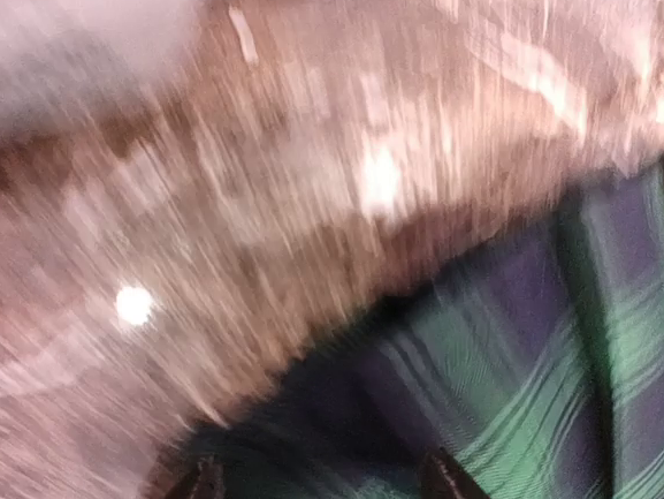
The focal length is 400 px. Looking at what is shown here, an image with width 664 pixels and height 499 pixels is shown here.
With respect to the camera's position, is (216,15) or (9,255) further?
(216,15)

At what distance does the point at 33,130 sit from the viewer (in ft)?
0.45

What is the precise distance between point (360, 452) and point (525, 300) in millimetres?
94

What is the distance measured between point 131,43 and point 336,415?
18.2cm

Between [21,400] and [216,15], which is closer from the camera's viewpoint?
[21,400]

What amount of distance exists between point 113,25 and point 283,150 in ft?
0.35

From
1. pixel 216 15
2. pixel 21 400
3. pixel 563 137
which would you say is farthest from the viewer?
pixel 563 137

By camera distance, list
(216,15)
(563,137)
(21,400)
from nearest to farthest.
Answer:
1. (21,400)
2. (216,15)
3. (563,137)

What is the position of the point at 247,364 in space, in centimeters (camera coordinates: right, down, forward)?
(-3.1, 4.3, 14.1)

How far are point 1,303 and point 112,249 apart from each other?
6.1cm

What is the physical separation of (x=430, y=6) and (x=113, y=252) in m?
0.19

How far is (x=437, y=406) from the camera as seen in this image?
143 millimetres

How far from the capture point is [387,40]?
0.17 meters

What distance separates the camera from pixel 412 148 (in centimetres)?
16.0

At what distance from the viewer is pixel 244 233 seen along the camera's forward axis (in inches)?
5.75

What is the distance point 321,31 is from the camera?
0.526ft

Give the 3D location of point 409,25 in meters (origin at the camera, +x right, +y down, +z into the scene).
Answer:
(0.038, -0.108, 0.168)

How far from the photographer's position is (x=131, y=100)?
14.4cm

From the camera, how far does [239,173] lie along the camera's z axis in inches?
5.84

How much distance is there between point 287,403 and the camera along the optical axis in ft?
0.46

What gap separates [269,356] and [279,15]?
148 millimetres

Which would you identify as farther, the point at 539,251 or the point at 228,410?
the point at 539,251

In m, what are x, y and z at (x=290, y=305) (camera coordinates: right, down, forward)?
(-0.015, 0.021, 0.146)
